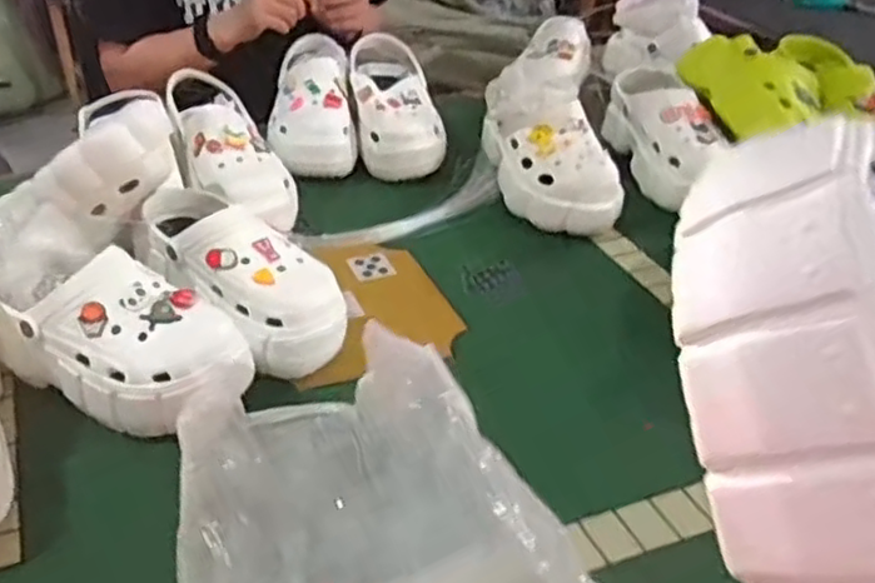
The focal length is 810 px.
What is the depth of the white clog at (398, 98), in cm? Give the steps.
Edges: (385, 33), (409, 181)
Actual size ~ 20.1 cm
Size in pixels = sqrt((409 - 385)**2 + (181 - 33)**2) = 150 px
Depth = focal length * actual size / size in pixels = 810 * 20.1 / 150 = 108.5 cm
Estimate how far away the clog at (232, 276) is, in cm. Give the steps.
Edges: (157, 191), (333, 359)
Actual size ~ 22.5 cm
Size in pixels = sqrt((333 - 157)**2 + (359 - 191)**2) = 243 px
Depth = focal length * actual size / size in pixels = 810 * 22.5 / 243 = 75.0 cm
